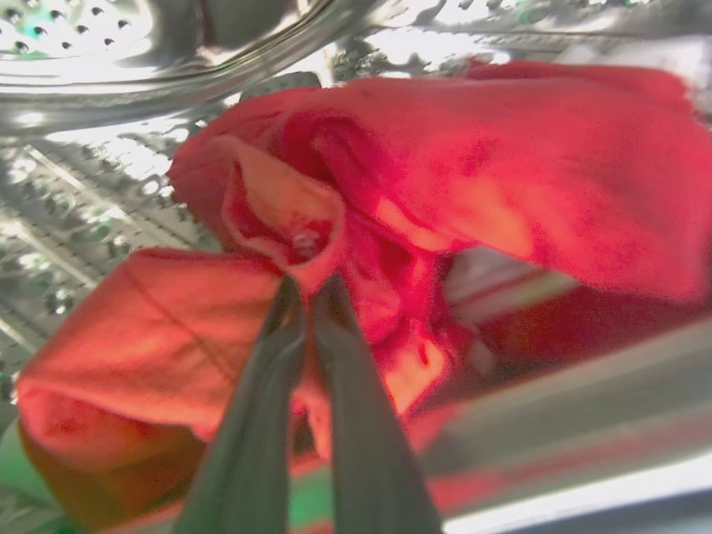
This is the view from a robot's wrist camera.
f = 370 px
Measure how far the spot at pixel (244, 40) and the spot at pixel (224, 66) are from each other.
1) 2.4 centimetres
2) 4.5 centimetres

1

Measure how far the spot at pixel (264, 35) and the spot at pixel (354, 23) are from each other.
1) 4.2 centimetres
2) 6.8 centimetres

2

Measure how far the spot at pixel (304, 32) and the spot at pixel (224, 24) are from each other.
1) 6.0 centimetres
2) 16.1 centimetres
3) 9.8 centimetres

1

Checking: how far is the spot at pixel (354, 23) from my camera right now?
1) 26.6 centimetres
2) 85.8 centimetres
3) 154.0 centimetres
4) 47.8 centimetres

1

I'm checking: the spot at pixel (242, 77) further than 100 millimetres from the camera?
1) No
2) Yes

2

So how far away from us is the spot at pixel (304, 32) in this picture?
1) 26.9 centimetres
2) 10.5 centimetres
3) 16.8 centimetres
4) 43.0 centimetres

1

